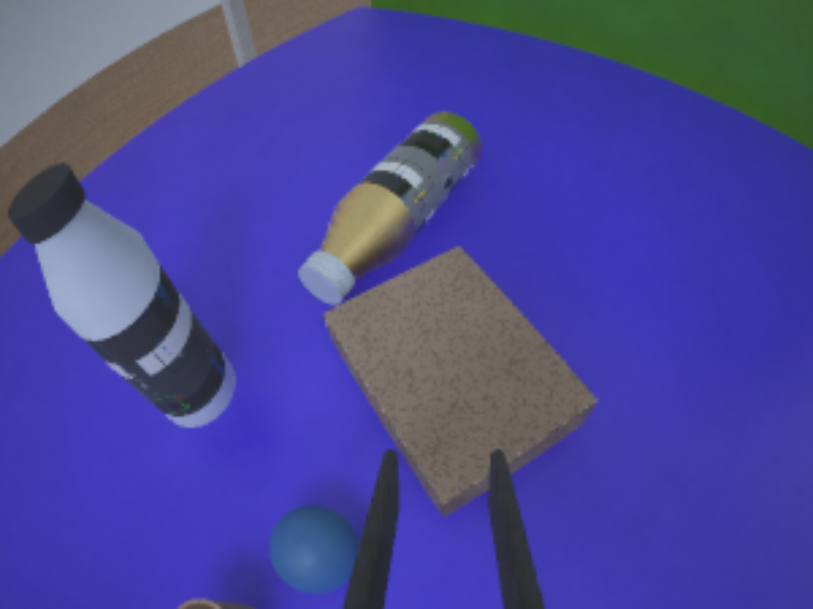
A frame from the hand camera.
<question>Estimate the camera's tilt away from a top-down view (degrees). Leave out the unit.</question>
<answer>37</answer>
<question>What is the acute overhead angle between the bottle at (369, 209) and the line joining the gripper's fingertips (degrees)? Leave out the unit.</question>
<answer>62</answer>
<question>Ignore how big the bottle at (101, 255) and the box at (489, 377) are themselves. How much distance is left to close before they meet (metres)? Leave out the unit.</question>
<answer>0.061</answer>
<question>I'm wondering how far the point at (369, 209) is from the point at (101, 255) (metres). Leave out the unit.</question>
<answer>0.149</answer>
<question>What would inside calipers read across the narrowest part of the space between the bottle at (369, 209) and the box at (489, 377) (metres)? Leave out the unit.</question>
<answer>0.009</answer>
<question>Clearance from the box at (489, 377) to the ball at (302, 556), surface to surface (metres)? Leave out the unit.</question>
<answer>0.038</answer>
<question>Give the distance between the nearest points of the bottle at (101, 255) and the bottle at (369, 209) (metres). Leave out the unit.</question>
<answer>0.061</answer>
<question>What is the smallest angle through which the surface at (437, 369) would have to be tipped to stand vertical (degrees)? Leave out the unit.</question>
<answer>90</answer>
